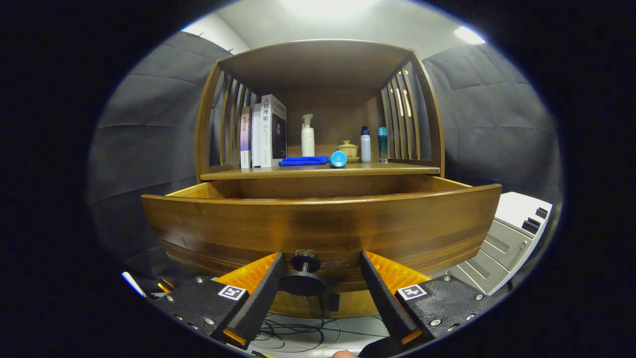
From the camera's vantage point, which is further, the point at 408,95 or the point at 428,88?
the point at 408,95

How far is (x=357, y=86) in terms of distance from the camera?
536mm

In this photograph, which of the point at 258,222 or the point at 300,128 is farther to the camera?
the point at 300,128

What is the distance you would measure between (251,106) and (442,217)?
0.696 meters

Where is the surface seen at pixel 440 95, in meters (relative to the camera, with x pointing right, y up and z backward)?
(0.935, 0.819, -0.824)

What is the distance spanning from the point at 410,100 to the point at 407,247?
420 millimetres

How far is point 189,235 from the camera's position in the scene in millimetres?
139

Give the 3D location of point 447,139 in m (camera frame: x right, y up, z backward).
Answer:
(0.892, 0.372, -0.865)

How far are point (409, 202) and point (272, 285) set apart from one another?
13.8 centimetres

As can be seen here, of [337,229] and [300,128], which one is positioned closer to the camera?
[337,229]

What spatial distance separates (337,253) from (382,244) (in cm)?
4.5

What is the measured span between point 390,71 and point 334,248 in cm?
60.1

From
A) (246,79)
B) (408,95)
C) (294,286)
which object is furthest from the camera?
(246,79)

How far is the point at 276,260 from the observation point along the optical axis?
121mm

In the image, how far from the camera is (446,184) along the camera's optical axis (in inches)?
9.00

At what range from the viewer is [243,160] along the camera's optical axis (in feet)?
1.610

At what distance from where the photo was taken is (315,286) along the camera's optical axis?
0.357 ft

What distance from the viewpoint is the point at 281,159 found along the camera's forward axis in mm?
560

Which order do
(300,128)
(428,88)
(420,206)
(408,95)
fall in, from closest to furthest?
1. (420,206)
2. (428,88)
3. (408,95)
4. (300,128)

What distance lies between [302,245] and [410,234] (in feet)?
0.342

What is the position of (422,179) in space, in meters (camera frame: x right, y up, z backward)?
(0.218, 0.016, -0.311)

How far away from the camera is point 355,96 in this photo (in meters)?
0.575

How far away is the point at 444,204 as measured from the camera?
130mm
